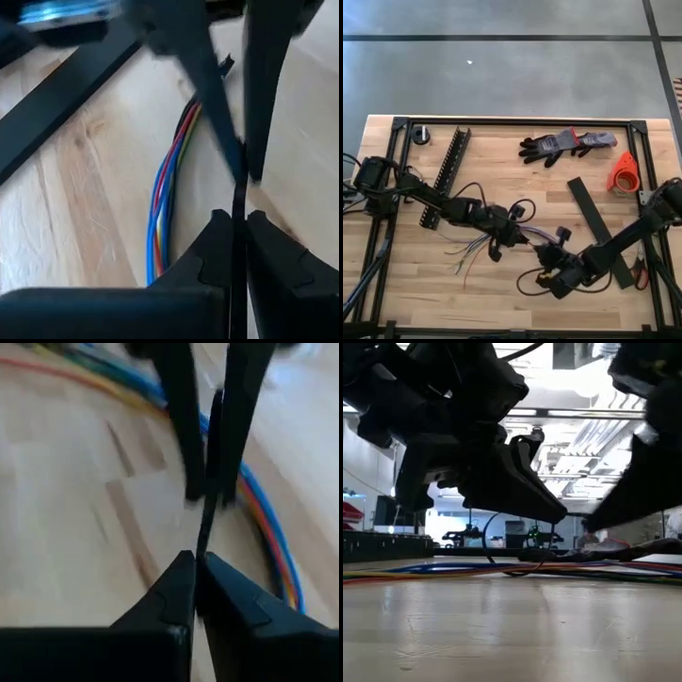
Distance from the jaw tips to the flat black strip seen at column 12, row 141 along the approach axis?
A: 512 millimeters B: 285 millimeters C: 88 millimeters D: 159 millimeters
D
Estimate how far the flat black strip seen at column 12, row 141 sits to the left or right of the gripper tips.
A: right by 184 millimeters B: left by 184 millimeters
B
